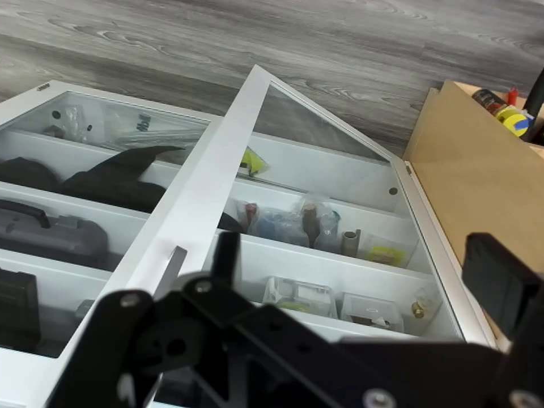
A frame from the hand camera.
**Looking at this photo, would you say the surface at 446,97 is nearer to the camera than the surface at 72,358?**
no

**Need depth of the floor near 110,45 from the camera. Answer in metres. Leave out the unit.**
1.48

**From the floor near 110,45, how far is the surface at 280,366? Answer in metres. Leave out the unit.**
1.63

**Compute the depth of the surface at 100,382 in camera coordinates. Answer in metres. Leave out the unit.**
0.08

